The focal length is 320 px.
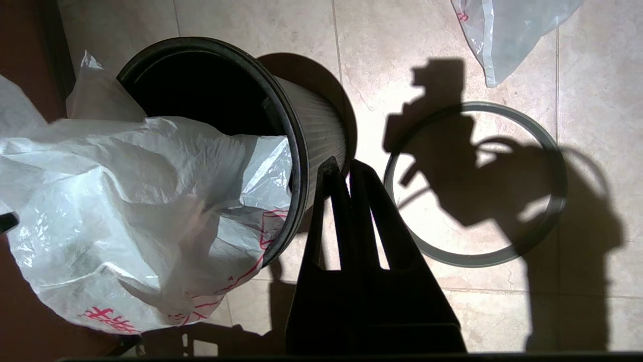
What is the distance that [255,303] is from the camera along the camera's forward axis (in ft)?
2.227

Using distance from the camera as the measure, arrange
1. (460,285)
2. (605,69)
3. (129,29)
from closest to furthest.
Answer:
(605,69)
(460,285)
(129,29)

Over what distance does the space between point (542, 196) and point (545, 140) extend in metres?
0.081

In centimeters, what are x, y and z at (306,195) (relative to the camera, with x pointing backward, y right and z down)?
(-31.0, -1.6, 1.3)

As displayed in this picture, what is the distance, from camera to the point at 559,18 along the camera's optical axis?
38.8cm

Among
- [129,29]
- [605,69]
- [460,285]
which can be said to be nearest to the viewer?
[605,69]

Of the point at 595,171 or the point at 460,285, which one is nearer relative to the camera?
the point at 595,171

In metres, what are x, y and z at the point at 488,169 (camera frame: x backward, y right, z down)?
(-0.486, 0.248, -0.019)

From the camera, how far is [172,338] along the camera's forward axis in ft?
2.564

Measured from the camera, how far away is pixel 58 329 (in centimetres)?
69.7

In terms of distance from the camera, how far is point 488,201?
1.620 feet

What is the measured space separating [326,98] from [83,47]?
1.888ft

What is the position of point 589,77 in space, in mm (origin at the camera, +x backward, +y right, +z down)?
(-425, 353, -138)

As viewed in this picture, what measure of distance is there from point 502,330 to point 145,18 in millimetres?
856

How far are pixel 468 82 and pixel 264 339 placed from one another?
2.050 feet

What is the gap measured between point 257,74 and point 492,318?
52.1 cm

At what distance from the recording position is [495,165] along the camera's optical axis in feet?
1.581

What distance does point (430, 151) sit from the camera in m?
0.508

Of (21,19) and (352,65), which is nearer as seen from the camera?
(352,65)

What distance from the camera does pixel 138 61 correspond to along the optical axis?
32.5cm

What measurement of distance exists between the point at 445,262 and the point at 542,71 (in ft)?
1.027

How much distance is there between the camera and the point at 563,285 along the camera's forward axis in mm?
482

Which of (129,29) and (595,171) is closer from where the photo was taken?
(595,171)
